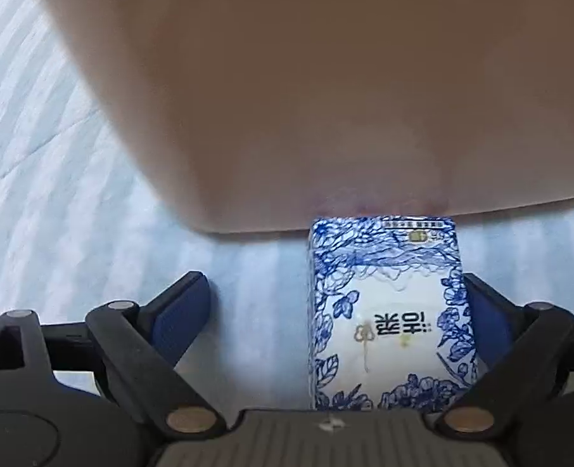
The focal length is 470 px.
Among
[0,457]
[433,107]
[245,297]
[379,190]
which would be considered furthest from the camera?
[245,297]

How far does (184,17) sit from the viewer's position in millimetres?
76

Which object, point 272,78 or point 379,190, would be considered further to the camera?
point 379,190

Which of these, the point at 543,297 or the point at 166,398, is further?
the point at 543,297

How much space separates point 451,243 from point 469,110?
0.143 ft

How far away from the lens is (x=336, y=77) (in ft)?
0.30

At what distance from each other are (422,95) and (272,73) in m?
0.03

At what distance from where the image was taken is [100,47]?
0.280 ft

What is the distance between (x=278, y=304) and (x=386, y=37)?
96 mm

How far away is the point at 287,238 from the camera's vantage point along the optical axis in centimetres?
16.3

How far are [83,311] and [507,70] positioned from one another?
5.86 inches

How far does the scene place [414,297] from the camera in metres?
0.12

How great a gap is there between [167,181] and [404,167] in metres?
0.07

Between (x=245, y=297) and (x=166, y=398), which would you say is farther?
(x=245, y=297)

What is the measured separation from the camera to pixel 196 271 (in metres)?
0.15

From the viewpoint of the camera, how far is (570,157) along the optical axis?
12.3cm

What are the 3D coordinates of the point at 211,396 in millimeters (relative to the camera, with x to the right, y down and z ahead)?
(-24, 51, 141)

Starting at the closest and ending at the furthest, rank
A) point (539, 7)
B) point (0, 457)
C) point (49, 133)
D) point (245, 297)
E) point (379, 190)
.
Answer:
point (0, 457), point (539, 7), point (379, 190), point (245, 297), point (49, 133)

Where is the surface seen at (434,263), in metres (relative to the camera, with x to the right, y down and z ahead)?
(0.041, 0.009, 0.127)

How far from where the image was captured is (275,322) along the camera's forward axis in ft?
0.49

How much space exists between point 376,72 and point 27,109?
7.30 inches

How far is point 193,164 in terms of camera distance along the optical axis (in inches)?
4.74

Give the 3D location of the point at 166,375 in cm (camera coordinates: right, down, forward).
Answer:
(-2.1, 2.4, 7.7)
